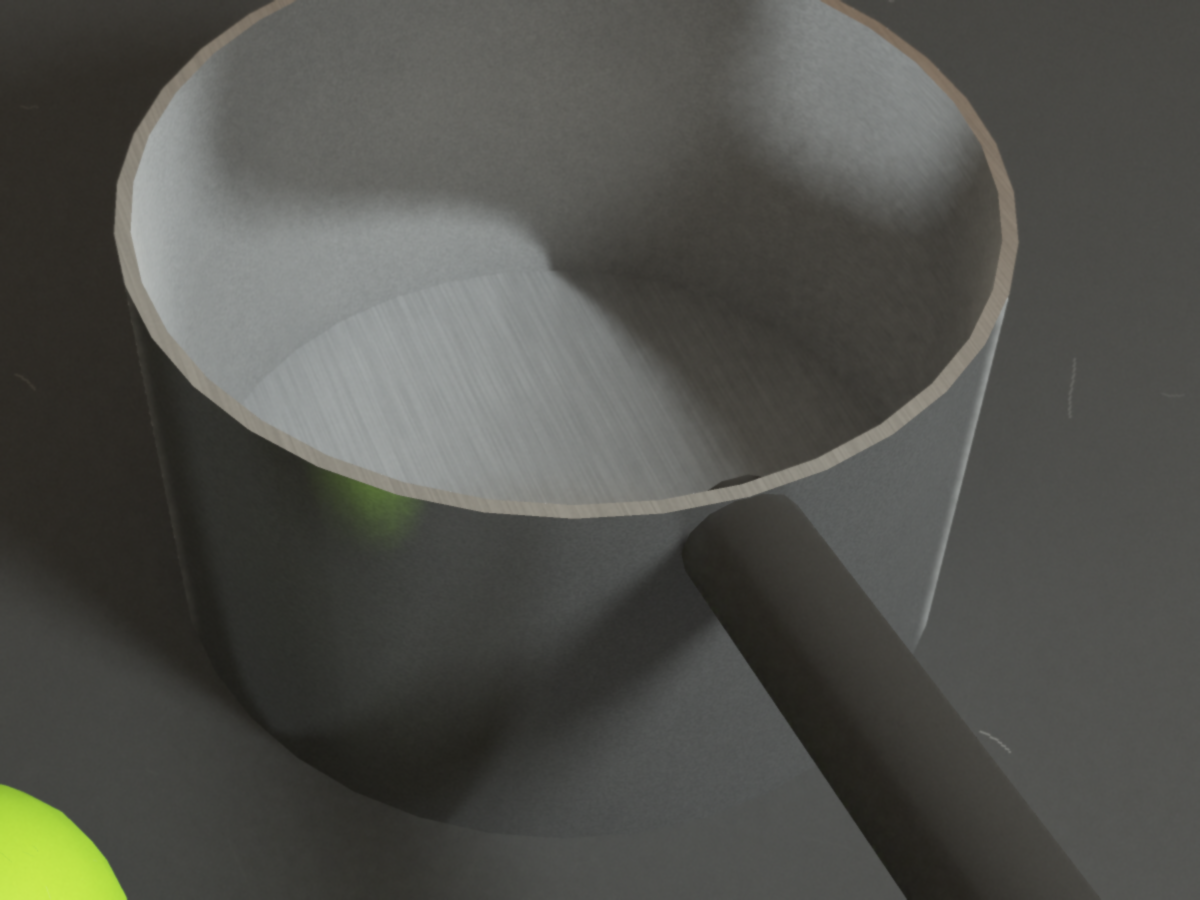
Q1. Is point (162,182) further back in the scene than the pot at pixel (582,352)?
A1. no

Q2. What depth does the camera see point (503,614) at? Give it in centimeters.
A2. about 39cm

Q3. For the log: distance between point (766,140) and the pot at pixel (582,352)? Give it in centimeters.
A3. about 7cm

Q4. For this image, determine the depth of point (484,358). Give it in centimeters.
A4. about 53cm

